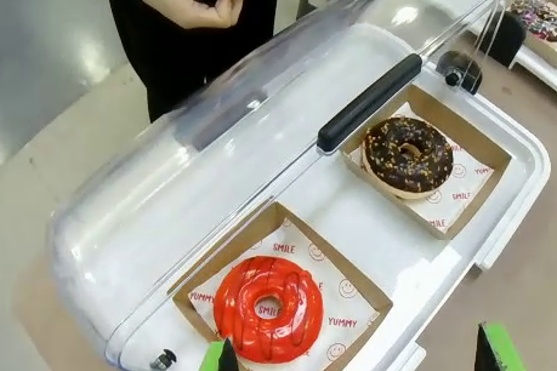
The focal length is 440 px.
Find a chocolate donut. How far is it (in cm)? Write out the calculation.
Location: (404, 152)
Edges: (375, 126), (440, 184)
Apparent size = sqrt((440 - 375)^2 + (184 - 126)^2) = 87 px
Real size ≈ 9.0 cm
Distance from the camera = focal length * real size / apparent size = 440 * 9.0 / 87 = 45.5 cm
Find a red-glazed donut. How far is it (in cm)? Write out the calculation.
Location: (278, 340)
Edges: (214, 309), (322, 309)
Apparent size = 322 - 214 = 108 px
Real size ≈ 9.1 cm
Distance from the camera = focal length * real size / apparent size = 440 * 9.1 / 108 = 37.1 cm
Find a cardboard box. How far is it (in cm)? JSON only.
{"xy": [426, 107], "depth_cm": 48.5}
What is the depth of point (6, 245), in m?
1.21
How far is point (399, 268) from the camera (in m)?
0.41
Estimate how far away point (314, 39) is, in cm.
30.9
